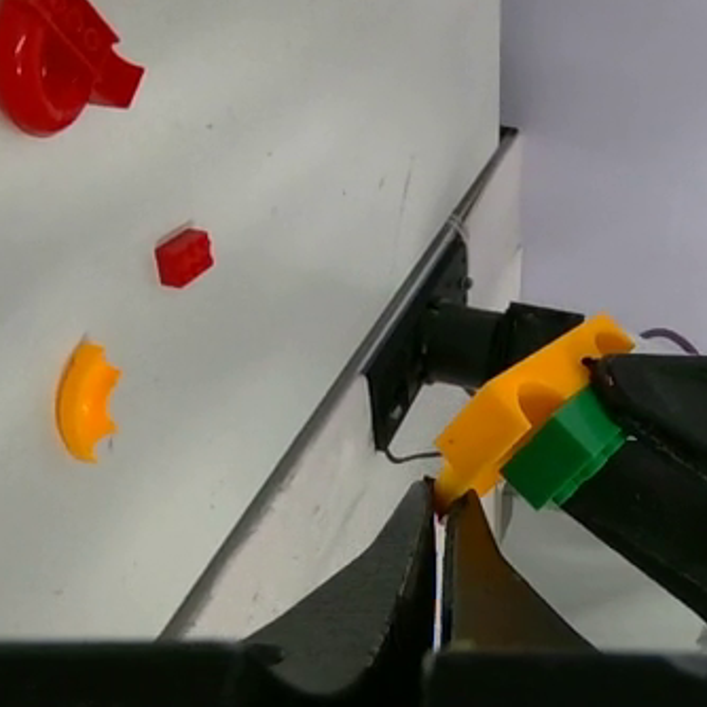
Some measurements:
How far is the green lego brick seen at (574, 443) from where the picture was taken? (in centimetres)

around 13.1 cm

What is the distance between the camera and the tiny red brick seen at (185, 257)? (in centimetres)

around 33.2 cm

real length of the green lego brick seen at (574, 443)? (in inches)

around 0.8 in

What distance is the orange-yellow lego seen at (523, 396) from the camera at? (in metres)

around 0.131 m

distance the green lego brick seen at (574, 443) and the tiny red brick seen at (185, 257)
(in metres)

around 0.249 m

